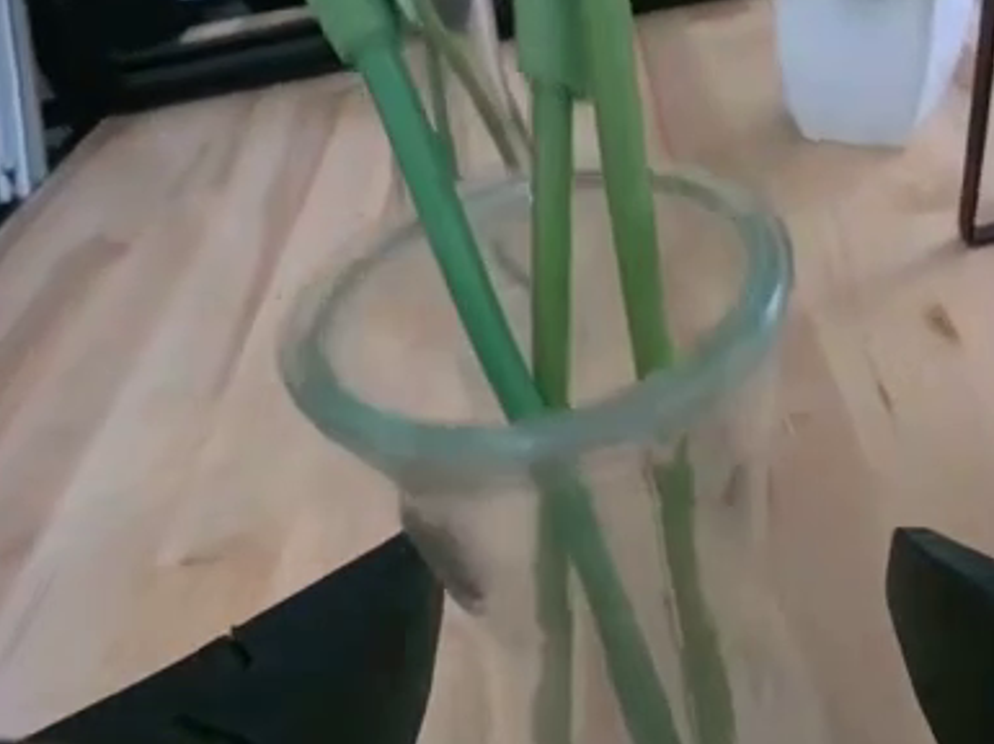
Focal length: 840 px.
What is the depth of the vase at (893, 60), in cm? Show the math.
Actual size ≈ 7.2 cm
Opposite edges: (781, 71), (958, 55)
Apparent size = √((958 - 781)² + (71 - 55)²) = 178 px
Distance = focal length · actual size / apparent size = 840 · 7.2 / 178 = 34.0 cm
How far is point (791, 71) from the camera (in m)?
0.36
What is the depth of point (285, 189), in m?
0.44
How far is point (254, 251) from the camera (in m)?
0.40
